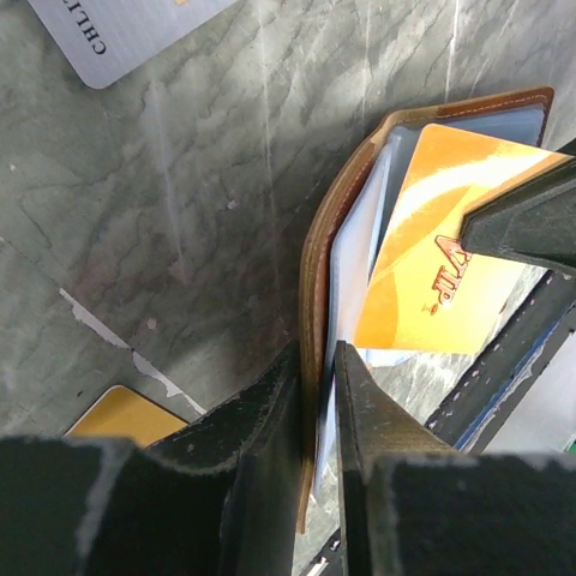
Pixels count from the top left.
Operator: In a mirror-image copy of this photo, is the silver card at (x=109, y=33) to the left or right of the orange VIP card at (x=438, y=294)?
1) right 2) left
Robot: 1) right
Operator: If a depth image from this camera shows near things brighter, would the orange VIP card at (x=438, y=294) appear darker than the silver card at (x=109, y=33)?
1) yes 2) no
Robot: 1) yes
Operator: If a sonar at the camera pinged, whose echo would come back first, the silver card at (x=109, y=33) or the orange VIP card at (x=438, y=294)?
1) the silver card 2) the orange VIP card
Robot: 1) the silver card
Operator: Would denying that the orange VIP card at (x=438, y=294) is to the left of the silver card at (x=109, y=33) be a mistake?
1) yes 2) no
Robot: 2) no
